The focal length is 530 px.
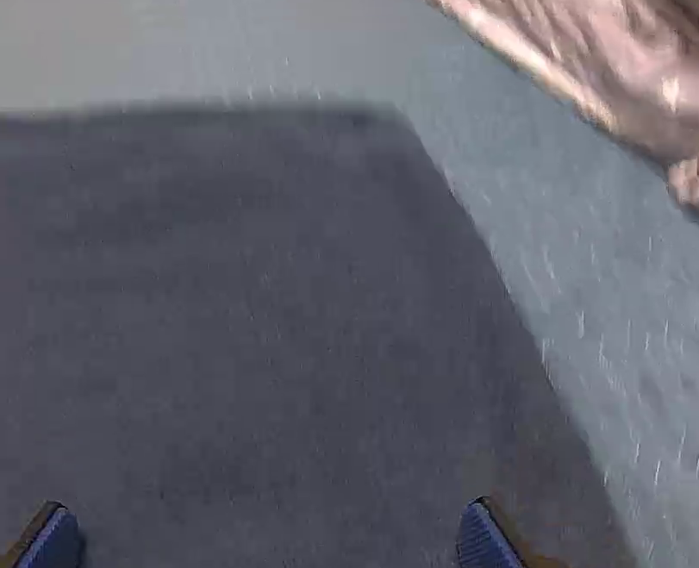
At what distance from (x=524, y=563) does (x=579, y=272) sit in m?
0.230

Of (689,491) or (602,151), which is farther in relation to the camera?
(602,151)

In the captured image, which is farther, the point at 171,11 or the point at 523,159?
the point at 171,11

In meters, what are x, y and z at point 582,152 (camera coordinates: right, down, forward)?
(0.197, -0.115, 0.415)

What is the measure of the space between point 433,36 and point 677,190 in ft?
1.040

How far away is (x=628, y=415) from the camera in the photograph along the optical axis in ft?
0.728

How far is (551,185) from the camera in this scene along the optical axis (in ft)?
1.171

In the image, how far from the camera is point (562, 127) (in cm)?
44.6

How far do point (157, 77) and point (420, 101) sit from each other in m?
0.211

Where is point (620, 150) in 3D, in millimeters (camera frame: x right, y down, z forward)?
(252, -130, 444)

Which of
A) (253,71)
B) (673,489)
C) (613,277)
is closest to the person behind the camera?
(673,489)

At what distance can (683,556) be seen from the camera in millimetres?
174

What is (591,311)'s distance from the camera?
268 mm

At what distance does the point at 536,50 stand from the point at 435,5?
225mm

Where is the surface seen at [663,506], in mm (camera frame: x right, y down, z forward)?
(141, 88, 190)

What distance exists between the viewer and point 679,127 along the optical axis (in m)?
0.400

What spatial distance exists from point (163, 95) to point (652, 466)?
1.279ft

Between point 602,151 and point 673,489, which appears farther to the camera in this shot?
point 602,151

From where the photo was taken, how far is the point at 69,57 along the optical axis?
16.62 inches

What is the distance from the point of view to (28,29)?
48.8cm

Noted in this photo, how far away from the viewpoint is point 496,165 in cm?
35.8

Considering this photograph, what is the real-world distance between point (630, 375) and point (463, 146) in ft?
0.646

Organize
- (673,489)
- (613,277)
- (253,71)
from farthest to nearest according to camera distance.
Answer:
(253,71) → (613,277) → (673,489)
